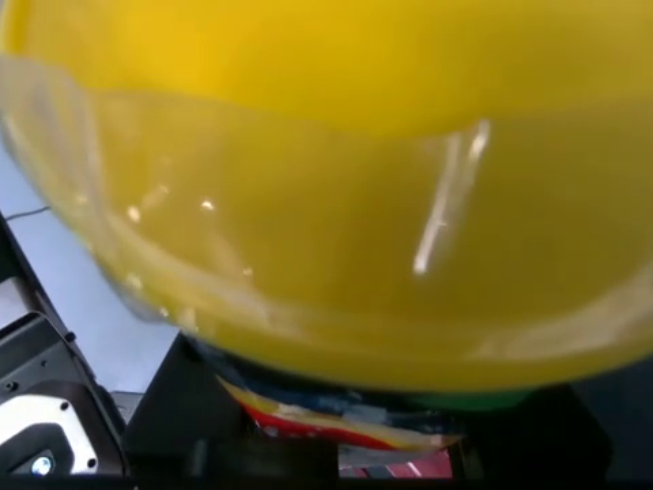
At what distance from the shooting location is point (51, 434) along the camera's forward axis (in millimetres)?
377

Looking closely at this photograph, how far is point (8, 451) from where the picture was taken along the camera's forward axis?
1.222 feet

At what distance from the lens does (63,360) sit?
1.378 feet

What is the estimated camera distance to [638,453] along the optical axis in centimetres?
20.3

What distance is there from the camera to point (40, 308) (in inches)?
17.00

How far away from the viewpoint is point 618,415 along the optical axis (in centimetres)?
21.1

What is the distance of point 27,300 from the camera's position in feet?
1.423

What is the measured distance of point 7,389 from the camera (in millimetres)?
402

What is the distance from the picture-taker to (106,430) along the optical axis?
1.255 ft
